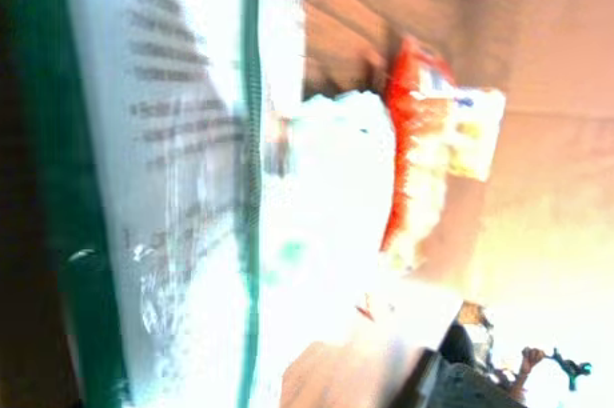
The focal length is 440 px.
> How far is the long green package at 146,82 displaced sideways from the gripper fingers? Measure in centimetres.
Left: 3.9 centimetres.
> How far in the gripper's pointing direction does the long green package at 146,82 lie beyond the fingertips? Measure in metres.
0.050 metres.
